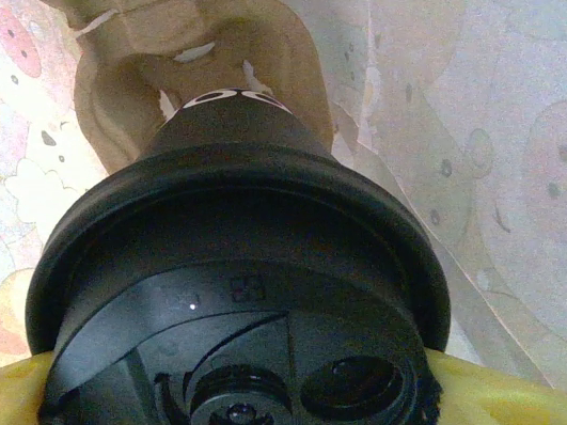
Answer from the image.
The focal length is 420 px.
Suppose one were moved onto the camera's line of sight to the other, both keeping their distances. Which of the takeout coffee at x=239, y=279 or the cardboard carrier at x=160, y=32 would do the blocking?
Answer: the takeout coffee
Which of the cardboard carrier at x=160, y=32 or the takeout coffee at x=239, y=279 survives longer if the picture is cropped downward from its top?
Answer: the takeout coffee
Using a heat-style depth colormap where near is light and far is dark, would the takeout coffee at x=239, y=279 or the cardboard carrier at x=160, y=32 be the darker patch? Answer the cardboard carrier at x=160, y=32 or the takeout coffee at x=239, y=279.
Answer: the cardboard carrier
